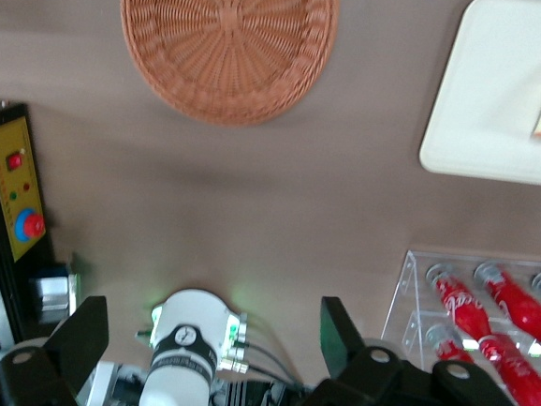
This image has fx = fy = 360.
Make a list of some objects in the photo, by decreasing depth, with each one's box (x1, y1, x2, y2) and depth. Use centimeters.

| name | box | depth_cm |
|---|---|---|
| clear acrylic bottle rack | [382, 251, 541, 385] | 72.4 |
| red soda bottle | [426, 323, 474, 363] | 61.7 |
| red soda bottle | [475, 262, 541, 340] | 57.1 |
| red soda bottle | [426, 263, 491, 341] | 57.0 |
| red soda bottle | [479, 334, 541, 406] | 48.3 |

